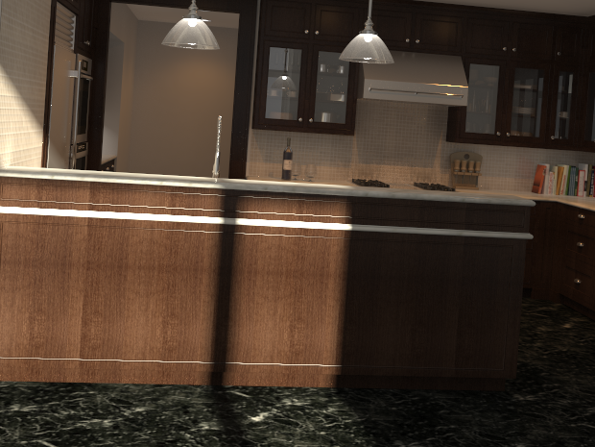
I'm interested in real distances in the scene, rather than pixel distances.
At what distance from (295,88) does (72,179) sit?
340 centimetres

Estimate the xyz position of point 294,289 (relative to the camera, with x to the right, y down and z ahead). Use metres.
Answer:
(-0.02, 0.35, 4.58)

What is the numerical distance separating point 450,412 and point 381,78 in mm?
3551

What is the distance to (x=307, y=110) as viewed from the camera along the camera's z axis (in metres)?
7.46

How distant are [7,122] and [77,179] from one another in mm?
517

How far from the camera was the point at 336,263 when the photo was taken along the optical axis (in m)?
4.59

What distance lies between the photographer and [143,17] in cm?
1060

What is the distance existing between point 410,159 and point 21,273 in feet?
14.3

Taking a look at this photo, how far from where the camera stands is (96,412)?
4.17 meters

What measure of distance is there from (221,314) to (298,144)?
137 inches

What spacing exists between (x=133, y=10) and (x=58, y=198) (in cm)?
597

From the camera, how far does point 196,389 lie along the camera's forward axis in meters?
4.58

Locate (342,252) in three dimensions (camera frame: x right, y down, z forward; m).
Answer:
(0.24, 0.15, 4.59)

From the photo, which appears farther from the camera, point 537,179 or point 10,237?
point 537,179

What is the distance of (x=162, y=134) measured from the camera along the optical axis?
36.5 feet

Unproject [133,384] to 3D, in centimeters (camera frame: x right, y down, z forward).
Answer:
(-86, 84, 462)

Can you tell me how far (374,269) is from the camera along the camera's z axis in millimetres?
4615

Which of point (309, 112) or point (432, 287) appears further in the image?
point (309, 112)

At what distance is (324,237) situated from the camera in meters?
4.56

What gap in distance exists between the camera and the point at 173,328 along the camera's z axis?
454cm

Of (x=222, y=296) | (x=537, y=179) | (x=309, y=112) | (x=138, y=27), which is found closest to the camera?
(x=222, y=296)

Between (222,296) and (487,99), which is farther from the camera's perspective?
(487,99)

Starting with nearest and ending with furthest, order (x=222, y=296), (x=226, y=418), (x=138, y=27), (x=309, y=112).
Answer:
(x=226, y=418) → (x=222, y=296) → (x=309, y=112) → (x=138, y=27)
